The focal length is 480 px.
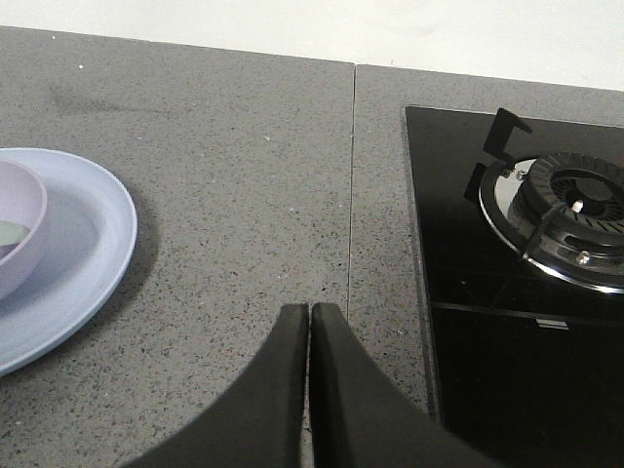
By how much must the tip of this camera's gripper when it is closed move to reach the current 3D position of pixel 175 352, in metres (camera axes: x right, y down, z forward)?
(-0.092, 0.059, 0.204)

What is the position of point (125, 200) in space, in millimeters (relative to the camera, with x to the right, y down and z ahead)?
(-151, -16, 389)

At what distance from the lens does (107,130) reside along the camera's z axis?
0.507m

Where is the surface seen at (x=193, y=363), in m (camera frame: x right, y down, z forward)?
(-0.079, 0.095, 0.319)

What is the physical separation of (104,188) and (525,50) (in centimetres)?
53.6

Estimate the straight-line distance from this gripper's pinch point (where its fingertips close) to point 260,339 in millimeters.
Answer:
225

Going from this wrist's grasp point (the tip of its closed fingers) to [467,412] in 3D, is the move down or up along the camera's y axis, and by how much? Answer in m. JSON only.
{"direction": "down", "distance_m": 0.091}

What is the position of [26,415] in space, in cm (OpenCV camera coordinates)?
(-16.9, 11.5, 28.6)

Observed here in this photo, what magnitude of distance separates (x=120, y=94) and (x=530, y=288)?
47.6cm

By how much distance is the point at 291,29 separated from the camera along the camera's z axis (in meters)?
0.620

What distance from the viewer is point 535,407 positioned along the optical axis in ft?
1.019

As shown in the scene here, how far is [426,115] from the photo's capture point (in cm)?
56.3

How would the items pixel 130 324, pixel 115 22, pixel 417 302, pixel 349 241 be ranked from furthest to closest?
pixel 115 22, pixel 349 241, pixel 417 302, pixel 130 324

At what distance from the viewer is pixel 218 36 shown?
0.627m

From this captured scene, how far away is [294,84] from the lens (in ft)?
1.976

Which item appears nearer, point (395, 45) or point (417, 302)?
point (417, 302)

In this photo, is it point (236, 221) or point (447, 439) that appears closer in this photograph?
point (447, 439)

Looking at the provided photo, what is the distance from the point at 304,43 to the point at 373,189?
0.273 metres

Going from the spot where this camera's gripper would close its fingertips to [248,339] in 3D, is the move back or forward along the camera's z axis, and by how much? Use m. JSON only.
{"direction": "forward", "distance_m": 0.214}

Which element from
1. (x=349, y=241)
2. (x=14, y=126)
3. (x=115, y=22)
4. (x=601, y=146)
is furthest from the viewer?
(x=115, y=22)

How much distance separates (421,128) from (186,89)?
0.280 metres

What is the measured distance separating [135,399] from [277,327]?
0.240 meters

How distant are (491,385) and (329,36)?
47.2 centimetres

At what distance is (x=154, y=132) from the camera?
50.9 cm

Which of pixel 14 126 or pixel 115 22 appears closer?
pixel 14 126

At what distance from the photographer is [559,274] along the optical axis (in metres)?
0.393

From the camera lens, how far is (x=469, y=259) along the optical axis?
0.401 metres
